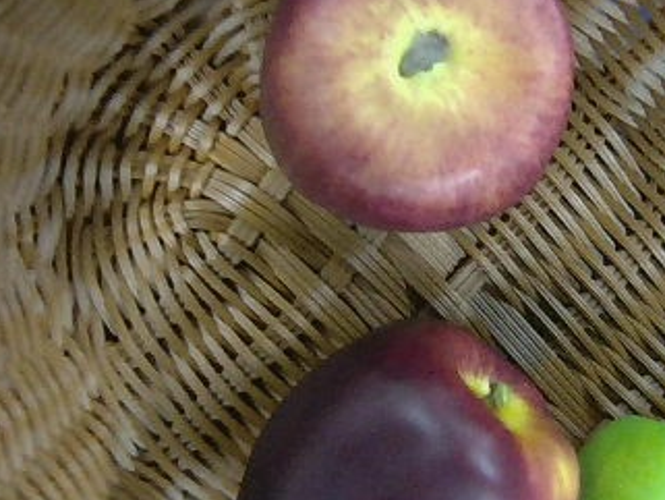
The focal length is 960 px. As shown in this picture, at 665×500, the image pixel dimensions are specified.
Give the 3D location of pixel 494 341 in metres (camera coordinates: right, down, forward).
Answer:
(0.048, 0.027, 0.286)

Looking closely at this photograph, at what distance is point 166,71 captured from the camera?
0.848 ft

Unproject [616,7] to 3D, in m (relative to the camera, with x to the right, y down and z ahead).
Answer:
(0.077, -0.066, 0.253)

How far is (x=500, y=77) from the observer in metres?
0.205

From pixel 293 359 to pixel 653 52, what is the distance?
13.3 centimetres

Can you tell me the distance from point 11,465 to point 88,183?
2.88 inches

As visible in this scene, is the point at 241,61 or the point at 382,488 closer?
the point at 382,488

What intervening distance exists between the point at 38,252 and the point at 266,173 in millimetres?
64

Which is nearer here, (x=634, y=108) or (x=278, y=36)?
(x=278, y=36)

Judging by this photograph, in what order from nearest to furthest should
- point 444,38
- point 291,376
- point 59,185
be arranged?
point 444,38, point 59,185, point 291,376

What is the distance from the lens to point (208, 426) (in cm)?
27.8

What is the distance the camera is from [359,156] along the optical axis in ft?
0.683

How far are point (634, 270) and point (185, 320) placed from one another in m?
0.134

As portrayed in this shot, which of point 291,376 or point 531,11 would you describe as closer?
point 531,11

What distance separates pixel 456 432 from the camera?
0.213m

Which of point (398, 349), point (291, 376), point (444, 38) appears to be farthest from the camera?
point (291, 376)

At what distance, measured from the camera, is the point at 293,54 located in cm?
20.6

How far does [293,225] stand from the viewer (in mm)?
273

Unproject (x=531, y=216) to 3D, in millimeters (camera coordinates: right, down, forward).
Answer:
(59, -10, 282)

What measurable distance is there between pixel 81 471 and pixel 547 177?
152mm

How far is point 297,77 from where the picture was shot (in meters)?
0.206

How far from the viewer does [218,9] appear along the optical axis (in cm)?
25.7

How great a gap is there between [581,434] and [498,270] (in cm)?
5.8
